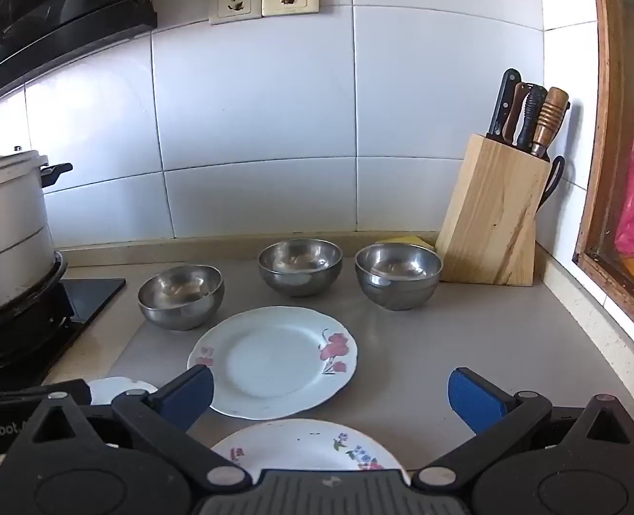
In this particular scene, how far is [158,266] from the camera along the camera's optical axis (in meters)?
0.606

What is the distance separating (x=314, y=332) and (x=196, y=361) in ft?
0.438

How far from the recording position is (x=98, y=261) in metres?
0.628

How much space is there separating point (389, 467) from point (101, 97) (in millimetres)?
682

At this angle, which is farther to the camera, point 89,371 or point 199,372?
point 89,371

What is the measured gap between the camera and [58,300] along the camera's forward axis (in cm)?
41.1

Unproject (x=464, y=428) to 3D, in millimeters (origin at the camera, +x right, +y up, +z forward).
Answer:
(129, -148, 268)

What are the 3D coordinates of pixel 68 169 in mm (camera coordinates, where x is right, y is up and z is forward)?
(-390, 147, 453)

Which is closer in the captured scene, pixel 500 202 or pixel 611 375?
pixel 611 375

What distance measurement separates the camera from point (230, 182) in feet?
1.872

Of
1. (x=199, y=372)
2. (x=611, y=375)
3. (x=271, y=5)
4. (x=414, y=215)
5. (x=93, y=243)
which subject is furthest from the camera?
(x=93, y=243)

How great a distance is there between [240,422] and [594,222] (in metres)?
0.494

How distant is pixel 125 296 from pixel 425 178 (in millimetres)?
515

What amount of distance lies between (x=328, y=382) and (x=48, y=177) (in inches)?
19.35

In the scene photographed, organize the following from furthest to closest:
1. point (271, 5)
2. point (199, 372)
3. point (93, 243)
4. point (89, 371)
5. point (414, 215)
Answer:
1. point (93, 243)
2. point (414, 215)
3. point (271, 5)
4. point (89, 371)
5. point (199, 372)

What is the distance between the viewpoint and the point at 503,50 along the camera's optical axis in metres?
0.441

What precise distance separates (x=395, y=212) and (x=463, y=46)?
0.299m

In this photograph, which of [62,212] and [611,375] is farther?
[62,212]

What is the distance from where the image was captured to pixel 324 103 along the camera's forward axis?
1.670 ft

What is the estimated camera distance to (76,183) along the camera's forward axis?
22.71 inches

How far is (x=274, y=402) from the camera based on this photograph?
0.984ft

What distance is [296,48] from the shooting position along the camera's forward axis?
1.550 feet

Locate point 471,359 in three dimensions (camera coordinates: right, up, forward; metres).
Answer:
(0.166, -0.108, 0.348)
